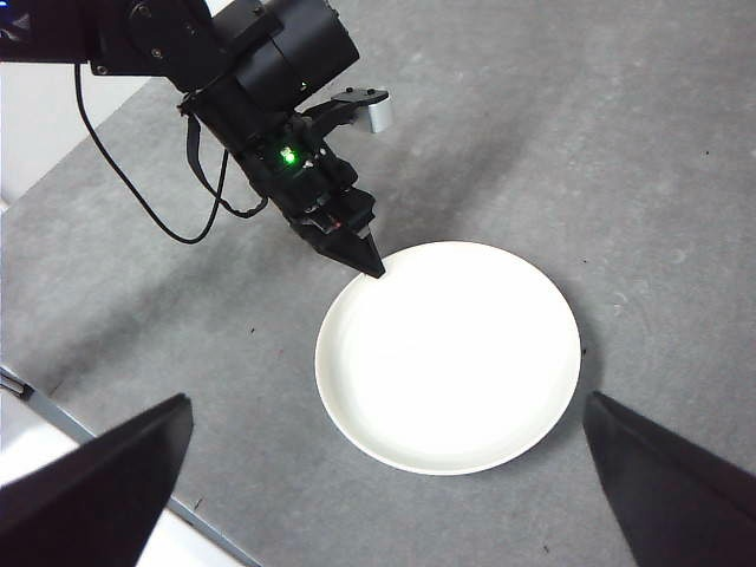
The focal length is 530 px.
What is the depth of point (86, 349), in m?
0.551
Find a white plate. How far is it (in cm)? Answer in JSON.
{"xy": [447, 357], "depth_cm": 44.1}
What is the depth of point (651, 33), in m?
0.611
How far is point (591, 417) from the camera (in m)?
0.118
